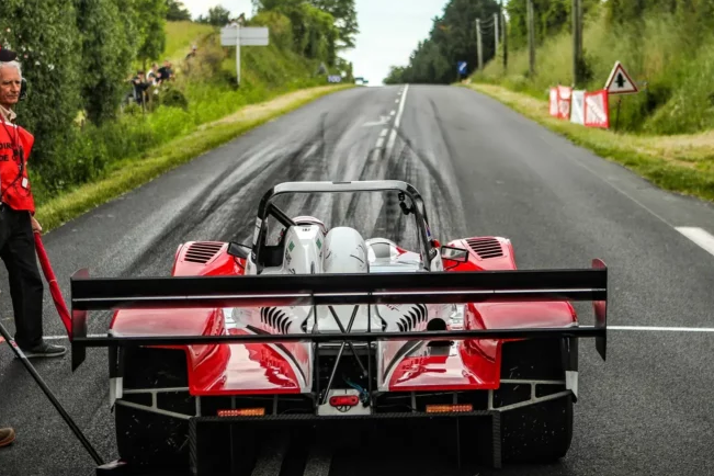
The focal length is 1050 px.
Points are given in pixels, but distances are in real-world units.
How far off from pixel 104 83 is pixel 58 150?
3.47m

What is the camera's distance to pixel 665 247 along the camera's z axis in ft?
38.8

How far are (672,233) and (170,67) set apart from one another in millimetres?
25837

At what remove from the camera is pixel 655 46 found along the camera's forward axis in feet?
120

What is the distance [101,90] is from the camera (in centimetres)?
2022

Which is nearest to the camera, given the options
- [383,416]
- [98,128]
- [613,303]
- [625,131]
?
[383,416]

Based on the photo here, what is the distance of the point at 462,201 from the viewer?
49.0 feet

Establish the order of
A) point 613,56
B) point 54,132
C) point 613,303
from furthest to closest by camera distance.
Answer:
1. point 613,56
2. point 54,132
3. point 613,303

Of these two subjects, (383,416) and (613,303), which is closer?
(383,416)

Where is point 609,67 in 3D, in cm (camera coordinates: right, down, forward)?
(985, -666, 4089)

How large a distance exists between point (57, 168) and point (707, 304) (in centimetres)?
1129

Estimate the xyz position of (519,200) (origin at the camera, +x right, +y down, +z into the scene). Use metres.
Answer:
(2.32, -0.54, 15.02)

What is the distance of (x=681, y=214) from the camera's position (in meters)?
14.2

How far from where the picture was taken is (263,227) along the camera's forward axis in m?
6.48

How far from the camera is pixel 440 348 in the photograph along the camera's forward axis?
533 centimetres

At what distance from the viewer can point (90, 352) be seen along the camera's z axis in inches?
297

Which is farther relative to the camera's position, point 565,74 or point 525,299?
point 565,74

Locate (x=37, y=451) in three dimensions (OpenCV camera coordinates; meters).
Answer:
(-1.69, 1.13, 5.61)

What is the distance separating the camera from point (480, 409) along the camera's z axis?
5043mm

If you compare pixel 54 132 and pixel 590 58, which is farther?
pixel 590 58

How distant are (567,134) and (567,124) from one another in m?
2.97

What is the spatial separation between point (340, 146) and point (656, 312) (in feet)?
46.4

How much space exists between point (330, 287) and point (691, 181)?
44.1 feet
